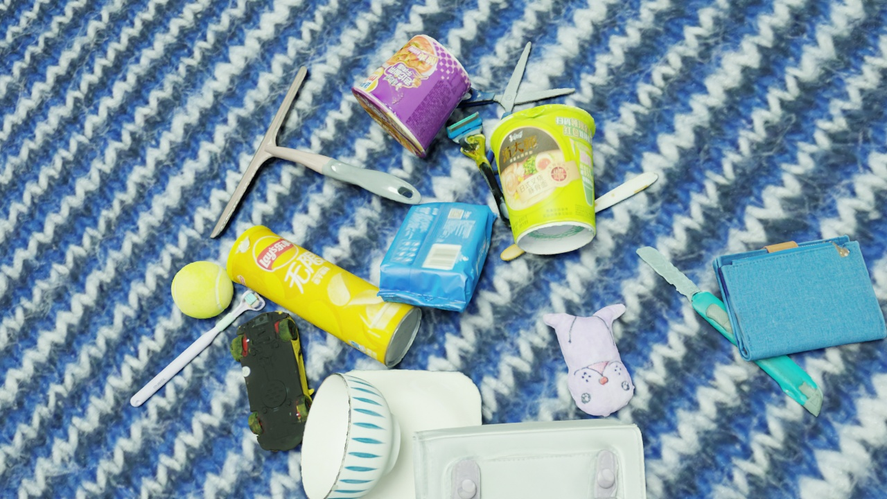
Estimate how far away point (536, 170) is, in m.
0.587
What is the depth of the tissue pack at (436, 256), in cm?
66.3
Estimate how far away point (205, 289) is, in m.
0.689
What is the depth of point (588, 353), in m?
0.607
